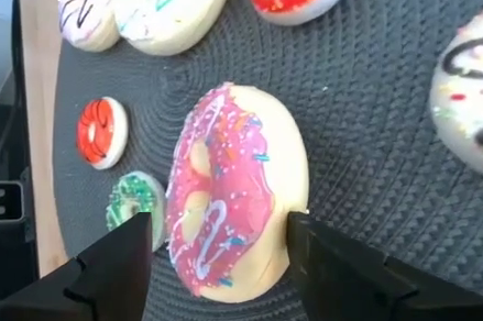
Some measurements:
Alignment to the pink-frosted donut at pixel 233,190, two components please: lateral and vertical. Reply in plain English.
Correction is 0.2 centimeters to the right and 0.9 centimeters up.
